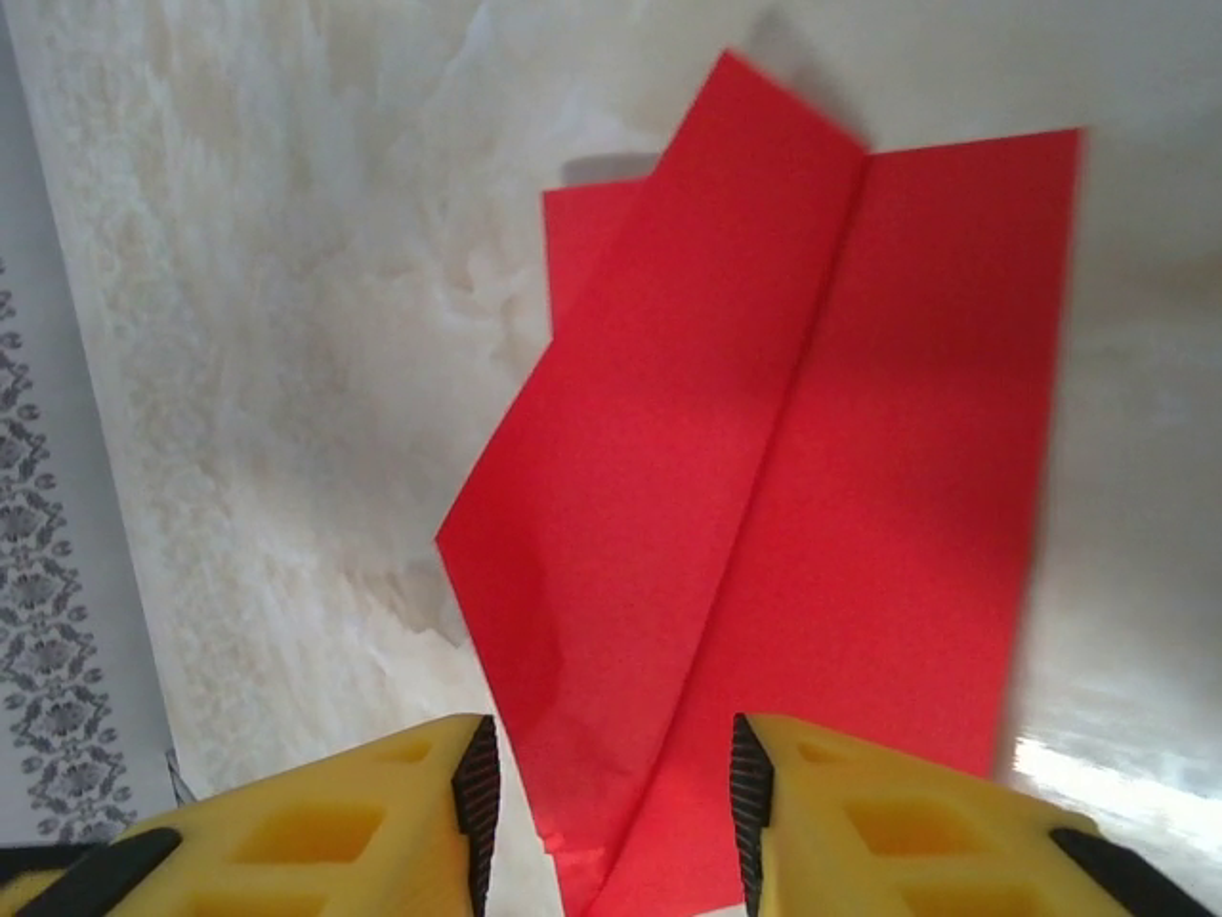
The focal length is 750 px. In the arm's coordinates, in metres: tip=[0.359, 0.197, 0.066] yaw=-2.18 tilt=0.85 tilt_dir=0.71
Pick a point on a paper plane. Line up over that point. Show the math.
Paper plane: at (800, 499)
Going straight down, the gripper lands at: (849, 617)
Error right in the image ≈ -0.011 m
Error up in the image ≈ 0.019 m
Image right, in the arm's axes = (cos(yaw), sin(yaw)) = (cos(-2.18), sin(-2.18)) = (-0.572, -0.820)
Image up, in the arm's axes = (-sin(yaw), cos(yaw)) = (0.820, -0.572)
Move = error right × image right + error up × image up = -0.011 × (-0.572, -0.820) + 0.019 × (0.820, -0.572) = (0.022, -0.002) m
Goal = tip + move = (0.359, 0.197) + (0.022, -0.002) = (0.381, 0.195) m
Length of the move = √(0.022² + (-0.002)²) = 0.022 m
Lined up already (within 0.02 m)? 0.022 ≥ 0.02, so no
